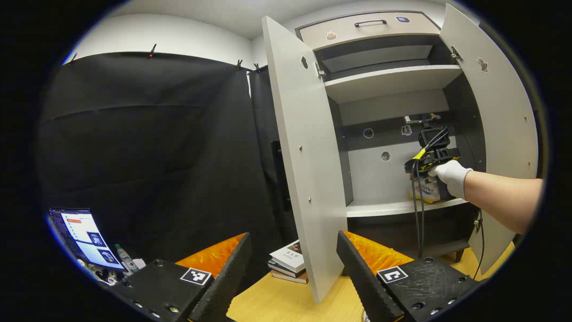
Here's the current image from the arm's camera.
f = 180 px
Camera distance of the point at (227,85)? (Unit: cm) 94.8
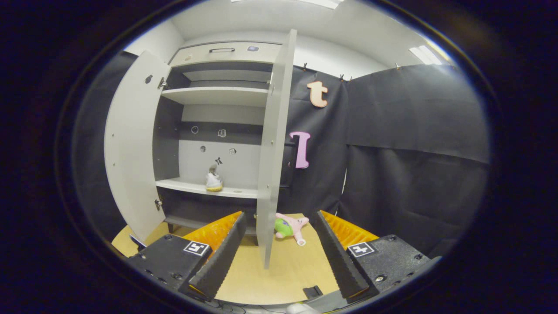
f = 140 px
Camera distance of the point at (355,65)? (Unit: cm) 108.5
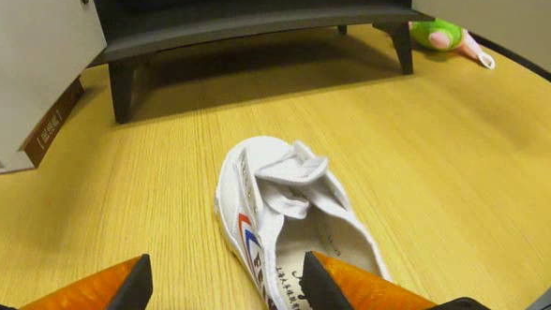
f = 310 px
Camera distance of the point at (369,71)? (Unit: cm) 45.2
